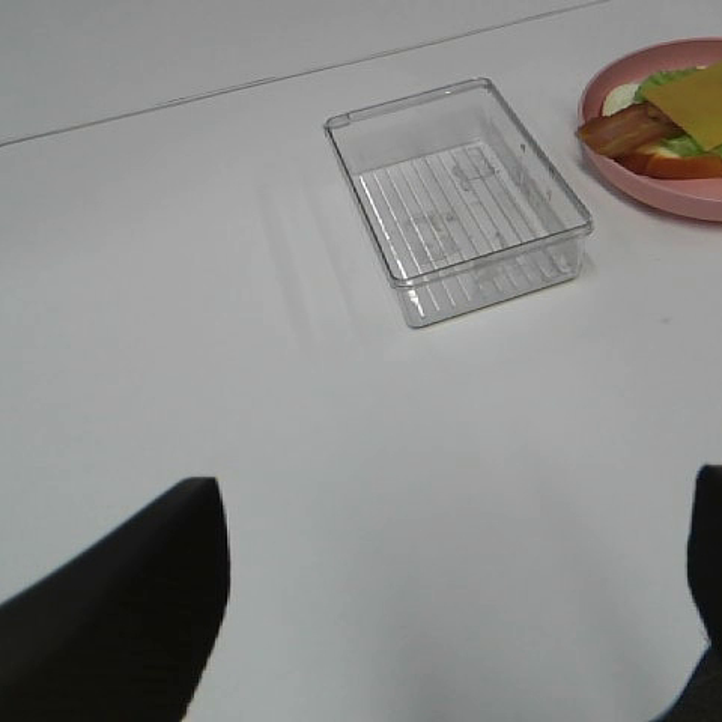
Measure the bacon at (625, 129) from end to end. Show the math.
Actual size ≈ 5.9 cm
Endpoints: (587, 145), (664, 115)
Apparent size = √((664 − 587)² + (145 − 115)²) = 83 px
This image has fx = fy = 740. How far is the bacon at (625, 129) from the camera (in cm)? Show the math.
Distance = focal length × actual size / apparent size = 740 × 5.9 / 83 = 52.6 cm
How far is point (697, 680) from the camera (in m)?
0.326
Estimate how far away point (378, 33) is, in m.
0.731
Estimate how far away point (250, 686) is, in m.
0.338
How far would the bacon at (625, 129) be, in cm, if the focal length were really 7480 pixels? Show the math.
Distance = focal length × actual size / apparent size = 7480 × 5.9 / 83 = 531.7 cm
